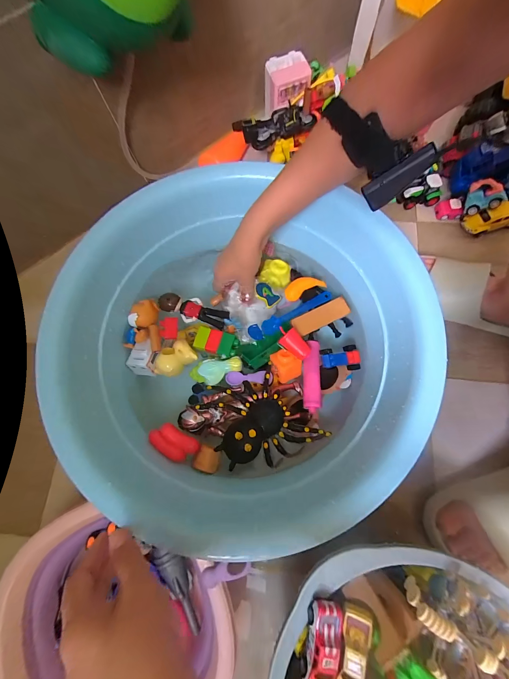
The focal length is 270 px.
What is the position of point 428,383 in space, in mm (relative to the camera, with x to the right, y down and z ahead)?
(182, 46, 281)

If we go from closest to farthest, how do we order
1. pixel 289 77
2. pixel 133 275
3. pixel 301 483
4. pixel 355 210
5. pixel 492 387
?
1. pixel 301 483
2. pixel 355 210
3. pixel 133 275
4. pixel 492 387
5. pixel 289 77

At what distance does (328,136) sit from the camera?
258 mm

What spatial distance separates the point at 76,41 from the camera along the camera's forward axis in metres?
0.29

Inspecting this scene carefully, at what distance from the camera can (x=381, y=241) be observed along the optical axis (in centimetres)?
33.9

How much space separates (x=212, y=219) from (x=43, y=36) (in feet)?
0.86

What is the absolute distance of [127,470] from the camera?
296mm

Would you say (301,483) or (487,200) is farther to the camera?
(487,200)

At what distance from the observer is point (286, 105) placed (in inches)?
20.96

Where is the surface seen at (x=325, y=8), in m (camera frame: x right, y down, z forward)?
(0.136, -0.634, 0.514)

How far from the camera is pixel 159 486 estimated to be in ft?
0.96

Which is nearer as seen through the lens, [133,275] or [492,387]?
[133,275]

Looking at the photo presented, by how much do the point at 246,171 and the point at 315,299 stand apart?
203 mm

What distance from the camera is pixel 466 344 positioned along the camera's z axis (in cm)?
46.1

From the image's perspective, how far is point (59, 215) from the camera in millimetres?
481

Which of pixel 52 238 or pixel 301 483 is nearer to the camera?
pixel 301 483

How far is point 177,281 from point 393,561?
1.528 feet

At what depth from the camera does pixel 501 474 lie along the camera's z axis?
38.0 cm

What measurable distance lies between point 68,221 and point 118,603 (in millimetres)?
566

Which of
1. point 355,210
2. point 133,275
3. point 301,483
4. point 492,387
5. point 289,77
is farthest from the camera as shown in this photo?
point 289,77

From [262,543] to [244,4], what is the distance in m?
0.74

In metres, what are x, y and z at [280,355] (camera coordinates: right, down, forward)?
(0.038, 0.024, 0.389)

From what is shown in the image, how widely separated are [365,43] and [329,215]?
1.502 ft
